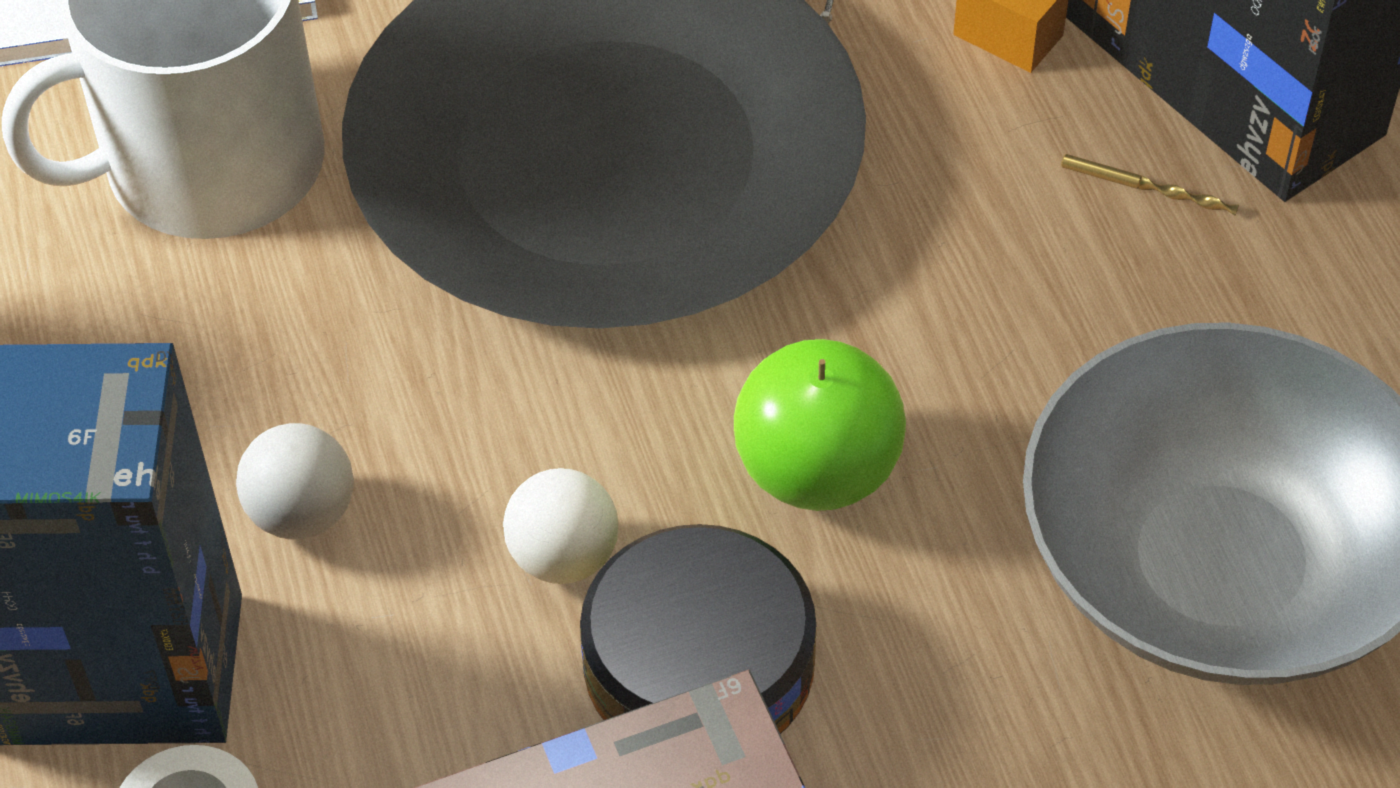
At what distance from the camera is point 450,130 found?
116.7 centimetres

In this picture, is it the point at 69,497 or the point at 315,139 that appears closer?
the point at 69,497

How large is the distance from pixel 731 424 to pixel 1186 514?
0.586ft

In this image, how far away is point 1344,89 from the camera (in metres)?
1.11

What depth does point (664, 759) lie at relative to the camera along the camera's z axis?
0.91 m

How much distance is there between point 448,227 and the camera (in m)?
1.13

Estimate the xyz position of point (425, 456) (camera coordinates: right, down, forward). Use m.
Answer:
(-0.107, 0.024, 1.075)

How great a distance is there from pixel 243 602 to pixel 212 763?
0.08 m

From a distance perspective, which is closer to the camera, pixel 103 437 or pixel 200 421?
pixel 103 437

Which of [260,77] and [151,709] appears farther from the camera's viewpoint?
[260,77]

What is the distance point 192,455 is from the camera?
0.94 m

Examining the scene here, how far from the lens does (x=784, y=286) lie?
3.684 ft

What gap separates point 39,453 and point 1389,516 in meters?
0.49

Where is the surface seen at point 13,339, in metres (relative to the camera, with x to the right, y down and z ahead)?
(-0.276, -0.022, 1.112)

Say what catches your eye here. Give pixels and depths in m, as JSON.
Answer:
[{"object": "plate", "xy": [602, 150], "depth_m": 1.162}, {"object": "mug", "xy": [186, 121], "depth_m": 1.083}]

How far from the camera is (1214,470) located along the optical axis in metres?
1.06

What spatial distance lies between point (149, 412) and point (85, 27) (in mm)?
277

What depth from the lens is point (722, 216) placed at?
1140 millimetres
